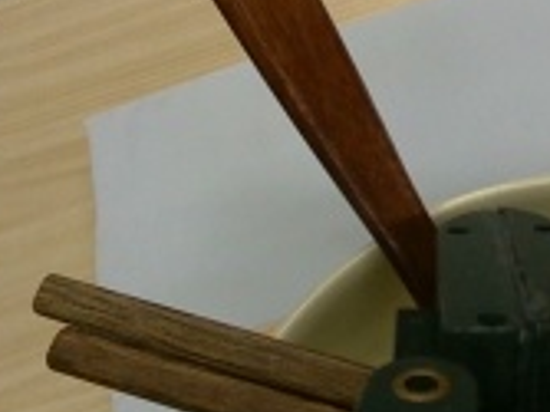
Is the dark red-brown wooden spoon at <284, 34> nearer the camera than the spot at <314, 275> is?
Yep

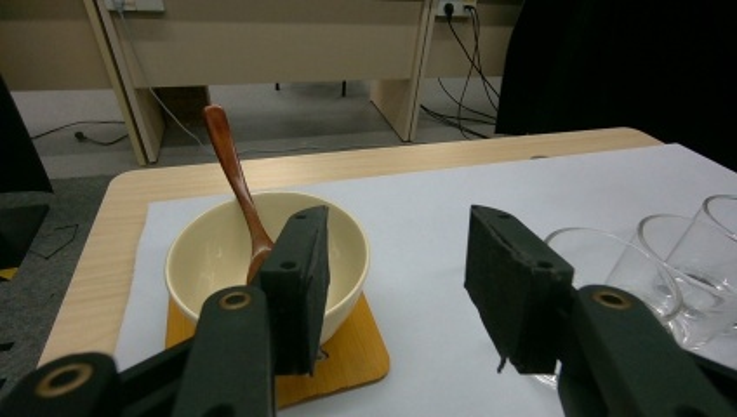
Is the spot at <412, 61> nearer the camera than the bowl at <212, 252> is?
Nope

